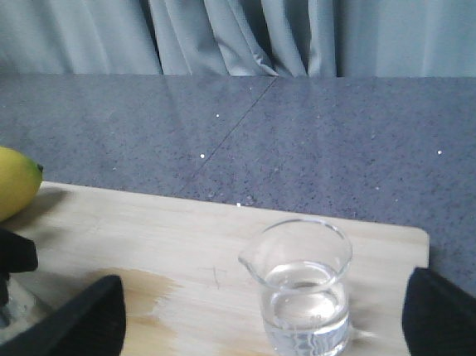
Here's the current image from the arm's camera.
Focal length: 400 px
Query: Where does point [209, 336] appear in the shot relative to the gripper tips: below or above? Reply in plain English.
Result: In the shot, point [209, 336] is below the gripper tips.
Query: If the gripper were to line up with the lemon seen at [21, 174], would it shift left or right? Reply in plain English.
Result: To reach the lemon seen at [21, 174], the hand has to go left.
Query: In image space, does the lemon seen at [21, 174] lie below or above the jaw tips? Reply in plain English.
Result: The lemon seen at [21, 174] appears above the jaw tips in the picture.
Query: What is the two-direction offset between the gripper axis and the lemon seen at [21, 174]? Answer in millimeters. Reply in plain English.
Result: The in-plane displacement from the gripper axis to the lemon seen at [21, 174] amounts to 193 mm left and 31 mm down.
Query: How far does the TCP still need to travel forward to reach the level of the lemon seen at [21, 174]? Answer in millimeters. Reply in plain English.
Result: Measured along the approach axis, the fingertips are short of the lemon seen at [21, 174] by 211 mm.
